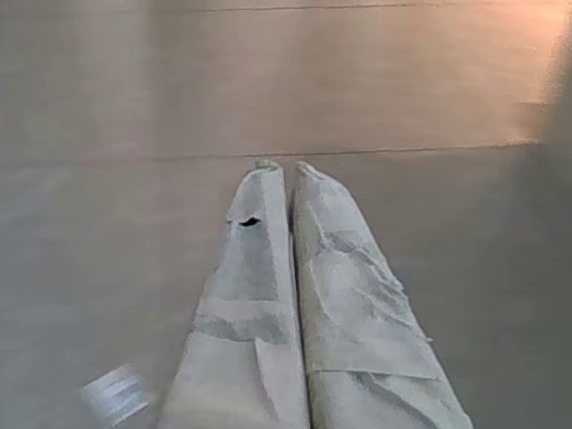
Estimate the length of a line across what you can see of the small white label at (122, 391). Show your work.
Real size ≈ 6.7 cm
Endpoints: (93, 409), (140, 381)
Apparent size = √((140 − 93)² + (409 − 381)²) = 55 px
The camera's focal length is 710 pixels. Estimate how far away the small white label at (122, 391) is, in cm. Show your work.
Depth = focal length × real size / apparent size = 710 × 6.7 / 55 = 86.5 cm
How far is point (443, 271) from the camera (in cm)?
105.6
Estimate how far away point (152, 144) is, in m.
1.300
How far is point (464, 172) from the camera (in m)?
1.240
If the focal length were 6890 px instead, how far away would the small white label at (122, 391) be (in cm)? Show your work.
Depth = focal length × real size / apparent size = 6890 × 6.7 / 55 = 839.3 cm
